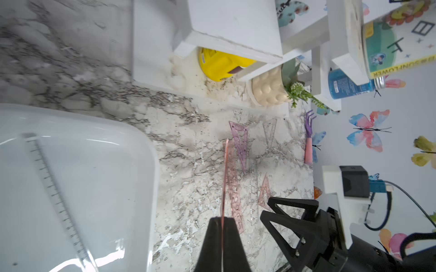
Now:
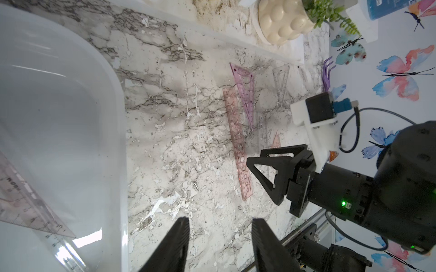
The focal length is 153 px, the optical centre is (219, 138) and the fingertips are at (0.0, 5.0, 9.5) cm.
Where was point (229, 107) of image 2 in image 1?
[227, 156]
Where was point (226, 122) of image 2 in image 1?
[224, 168]
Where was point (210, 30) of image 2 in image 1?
[215, 100]
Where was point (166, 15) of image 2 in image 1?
[185, 94]
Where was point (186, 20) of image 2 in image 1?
[199, 96]
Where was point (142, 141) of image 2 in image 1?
[159, 187]
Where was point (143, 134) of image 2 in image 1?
[160, 181]
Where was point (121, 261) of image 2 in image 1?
out of view
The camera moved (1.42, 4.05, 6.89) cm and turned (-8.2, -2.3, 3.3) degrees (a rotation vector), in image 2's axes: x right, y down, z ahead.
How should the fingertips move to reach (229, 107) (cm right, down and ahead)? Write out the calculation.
In image 1: (227, 156)
Lens distortion: small, but non-square pixels can throw off triangulation
Estimated depth ≈ 28.4 cm
Right of the camera ≈ 1.9 cm
Down from the camera ≈ -5.4 cm
Offset = (right, down, depth) − fingertips = (1.9, -5.4, 28.4) − (0.0, 5.0, 9.5) = (1.9, -10.4, 18.9) cm
If I closed now, would that point be between the fingertips? no
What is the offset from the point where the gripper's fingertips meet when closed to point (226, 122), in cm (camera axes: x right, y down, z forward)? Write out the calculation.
In image 1: (224, 168)
Lens distortion: small, but non-square pixels can throw off triangulation
Estimated depth ≈ 28.1 cm
Right of the camera ≈ 1.2 cm
Down from the camera ≈ -2.8 cm
Offset = (right, down, depth) − fingertips = (1.2, -2.8, 28.1) − (0.0, 5.0, 9.5) = (1.2, -7.8, 18.6) cm
If I closed now, would that point be between the fingertips? no
